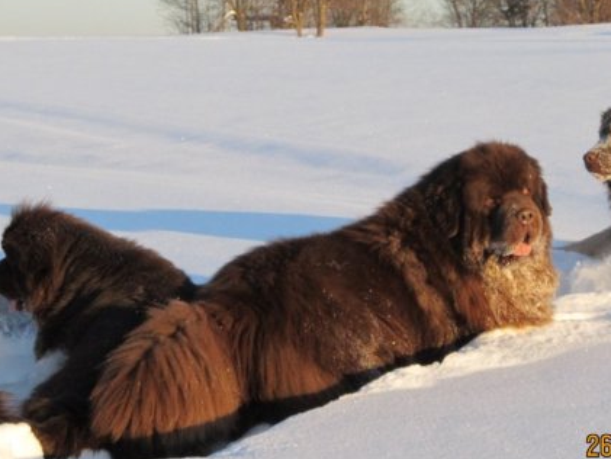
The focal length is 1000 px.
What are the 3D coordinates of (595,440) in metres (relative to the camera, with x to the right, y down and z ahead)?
(0.90, 0.66, 3.12)

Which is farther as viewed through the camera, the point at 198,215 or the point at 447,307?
the point at 198,215

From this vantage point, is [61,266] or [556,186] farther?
[556,186]

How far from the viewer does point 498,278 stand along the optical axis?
4642mm

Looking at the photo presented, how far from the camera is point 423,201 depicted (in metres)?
4.76

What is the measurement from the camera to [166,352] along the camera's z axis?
3.98 meters

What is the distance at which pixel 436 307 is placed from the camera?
458 cm

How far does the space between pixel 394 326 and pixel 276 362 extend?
593mm

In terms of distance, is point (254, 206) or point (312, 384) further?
point (254, 206)

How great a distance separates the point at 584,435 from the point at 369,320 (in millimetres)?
1368

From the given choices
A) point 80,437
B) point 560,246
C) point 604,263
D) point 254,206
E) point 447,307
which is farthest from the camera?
point 254,206

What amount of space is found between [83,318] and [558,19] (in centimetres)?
5175

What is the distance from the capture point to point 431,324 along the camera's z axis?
14.9 ft

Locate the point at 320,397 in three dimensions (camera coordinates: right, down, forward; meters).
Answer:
(0.06, 0.69, 4.17)

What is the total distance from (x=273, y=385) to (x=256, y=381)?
8cm

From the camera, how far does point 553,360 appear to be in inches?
162

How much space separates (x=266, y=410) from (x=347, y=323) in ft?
1.70

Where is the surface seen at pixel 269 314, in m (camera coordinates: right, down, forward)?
(-0.15, 0.36, 4.29)

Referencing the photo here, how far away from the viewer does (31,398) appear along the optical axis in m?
4.17

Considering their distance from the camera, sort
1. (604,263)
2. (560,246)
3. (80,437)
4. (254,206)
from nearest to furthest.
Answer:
(80,437) → (604,263) → (560,246) → (254,206)

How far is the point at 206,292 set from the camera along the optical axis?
14.7ft

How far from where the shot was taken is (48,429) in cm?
391

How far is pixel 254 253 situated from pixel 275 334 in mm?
554
